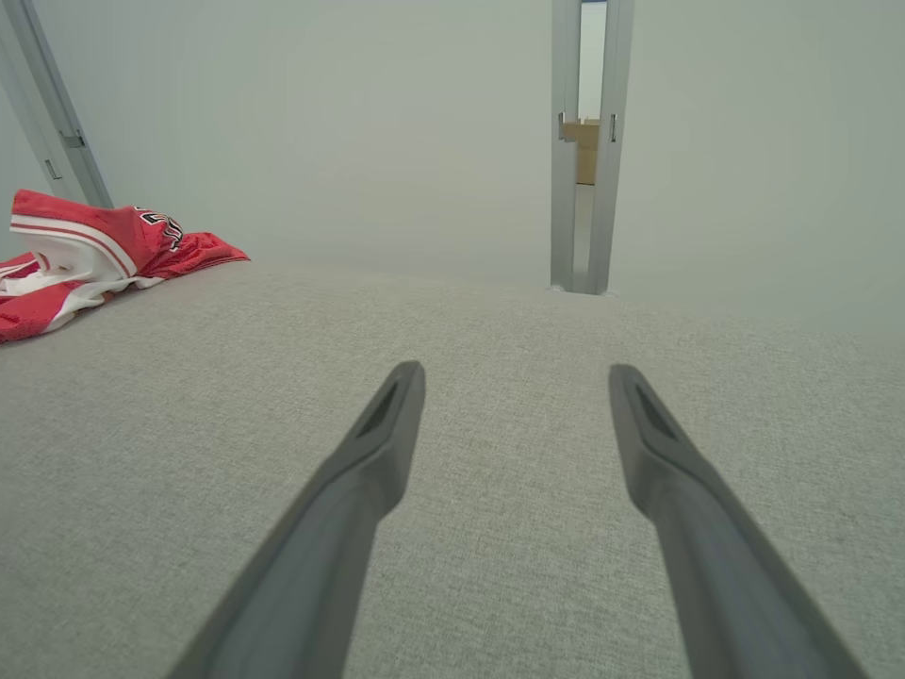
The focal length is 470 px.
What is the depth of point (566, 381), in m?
0.32
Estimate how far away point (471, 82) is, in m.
0.66
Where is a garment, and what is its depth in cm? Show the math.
Pixel: (57, 273)
Edge pixels: (24, 189), (71, 319)
Span in the image = √((71 - 24)² + (319 - 189)²) = 138 px
Real span ≈ 12.9 cm
Depth = focal length × real span / span in the image = 470 × 12.9 / 138 = 43.9 cm
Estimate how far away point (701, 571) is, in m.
0.06
